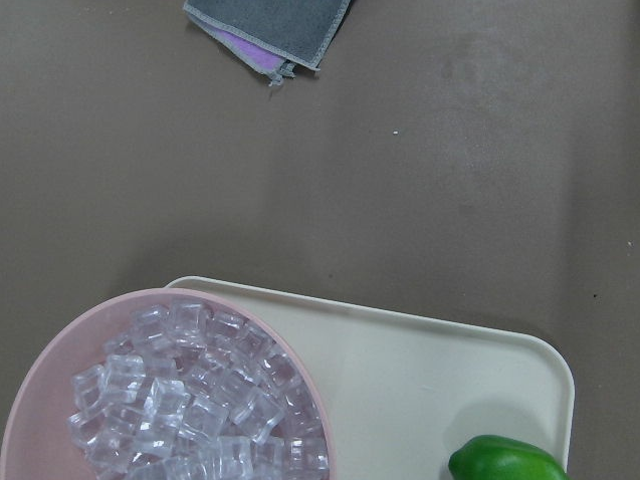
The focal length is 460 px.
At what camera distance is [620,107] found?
0.337m

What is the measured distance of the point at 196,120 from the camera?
39.9 cm

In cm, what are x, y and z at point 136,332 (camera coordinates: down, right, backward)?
(6.0, -11.9, -30.1)

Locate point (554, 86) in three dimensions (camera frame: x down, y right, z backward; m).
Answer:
(-0.116, 0.176, -0.348)

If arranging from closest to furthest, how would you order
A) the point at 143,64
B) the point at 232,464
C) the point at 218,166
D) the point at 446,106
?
the point at 232,464
the point at 446,106
the point at 218,166
the point at 143,64

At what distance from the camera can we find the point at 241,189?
15.05 inches

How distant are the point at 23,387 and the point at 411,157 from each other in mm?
304

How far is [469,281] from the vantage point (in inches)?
13.29

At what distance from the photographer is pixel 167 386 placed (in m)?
0.301

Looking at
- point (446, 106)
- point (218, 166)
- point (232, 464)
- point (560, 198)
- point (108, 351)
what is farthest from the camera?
point (218, 166)

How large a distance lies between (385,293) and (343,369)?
0.209 ft

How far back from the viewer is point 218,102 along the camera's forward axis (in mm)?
398

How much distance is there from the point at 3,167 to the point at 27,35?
0.132 metres

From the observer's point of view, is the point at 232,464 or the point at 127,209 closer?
the point at 232,464

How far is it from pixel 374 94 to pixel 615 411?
0.285 meters

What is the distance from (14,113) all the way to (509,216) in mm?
448

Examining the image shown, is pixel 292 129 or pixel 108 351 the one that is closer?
pixel 108 351

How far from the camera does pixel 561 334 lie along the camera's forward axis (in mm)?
321

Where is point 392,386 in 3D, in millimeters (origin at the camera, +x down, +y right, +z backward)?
(105, 52, -334)

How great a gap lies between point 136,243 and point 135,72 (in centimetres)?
15.6

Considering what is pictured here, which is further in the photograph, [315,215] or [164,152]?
[164,152]

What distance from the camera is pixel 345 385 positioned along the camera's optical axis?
1.115ft

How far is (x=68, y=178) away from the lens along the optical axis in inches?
16.29
